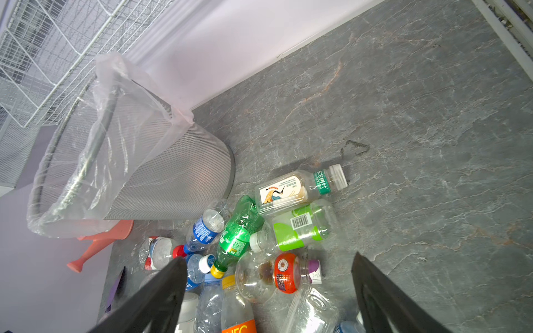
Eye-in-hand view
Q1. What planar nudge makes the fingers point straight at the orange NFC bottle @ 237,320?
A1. Move 2.0 in left and 11.2 in down.

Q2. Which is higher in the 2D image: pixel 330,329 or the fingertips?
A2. The fingertips are higher in the 2D image.

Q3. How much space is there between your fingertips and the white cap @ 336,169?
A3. The fingertips are 9.8 in from the white cap @ 336,169.

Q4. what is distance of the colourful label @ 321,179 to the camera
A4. Maybe 12.4 in.

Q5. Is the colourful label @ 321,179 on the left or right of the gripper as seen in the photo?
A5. Right, as far as I can tell.

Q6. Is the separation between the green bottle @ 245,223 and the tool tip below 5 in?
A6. no

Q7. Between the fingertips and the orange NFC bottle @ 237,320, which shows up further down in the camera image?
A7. In the camera image, the orange NFC bottle @ 237,320 appears further down.

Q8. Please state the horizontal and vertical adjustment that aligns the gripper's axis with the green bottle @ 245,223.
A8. Aligning the claw with the green bottle @ 245,223 in the end effector's frame takes 1.7 in left and 7.0 in down.

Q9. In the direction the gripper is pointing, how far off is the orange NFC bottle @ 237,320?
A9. 4.3 in more.

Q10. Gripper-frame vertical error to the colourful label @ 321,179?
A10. The up/down offset of the colourful label @ 321,179 from the tool axis, in the end effector's frame, is 3.2 in down.

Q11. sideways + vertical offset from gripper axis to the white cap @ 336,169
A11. In gripper coordinates, pointing the fingers straight at the white cap @ 336,169 calls for a shift of 4.5 in right and 2.6 in down.

